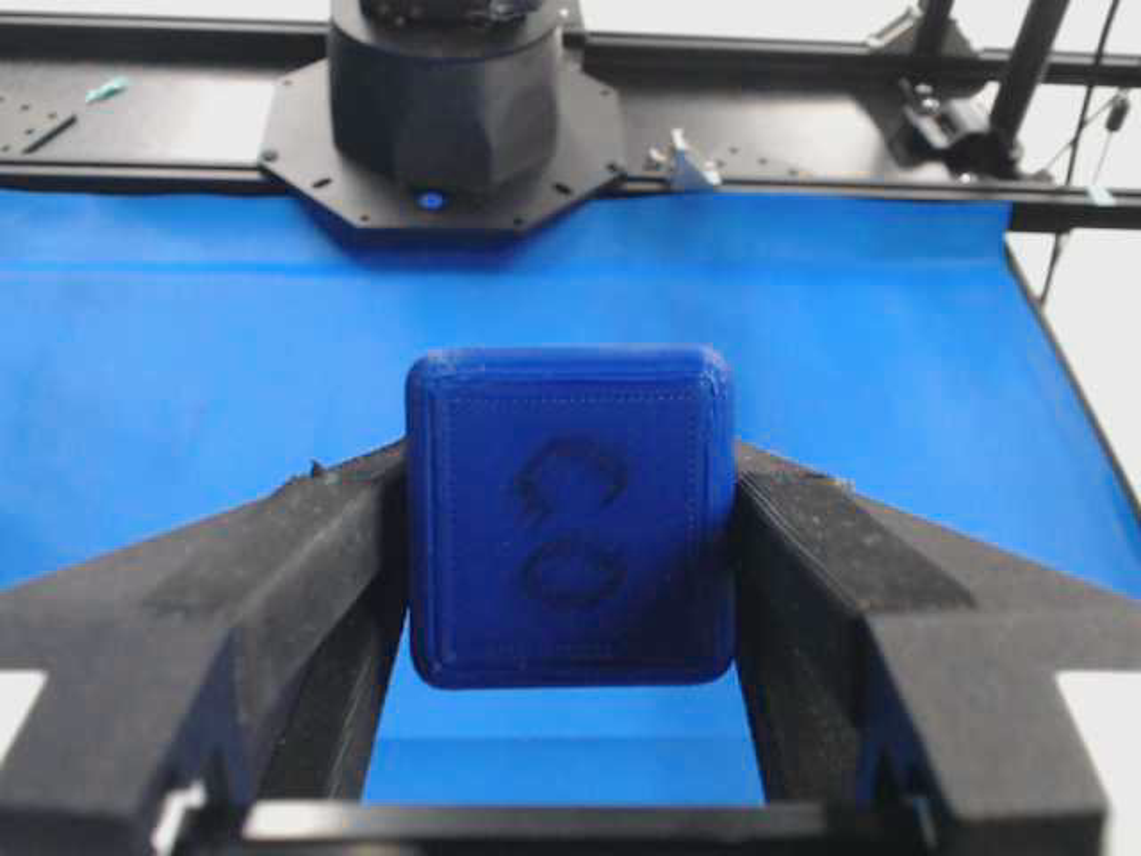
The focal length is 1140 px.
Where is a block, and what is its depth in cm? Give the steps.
Location: (571, 514)
Edge pixels: (568, 346), (575, 685)
Apparent span = √((575 - 568)² + (685 - 346)²) = 339 px
Actual span ≈ 4.1 cm
Depth = focal length × actual span / apparent span = 1140 × 4.1 / 339 = 13.8 cm
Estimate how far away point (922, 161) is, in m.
0.687
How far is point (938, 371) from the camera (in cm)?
55.8
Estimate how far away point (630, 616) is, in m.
0.136
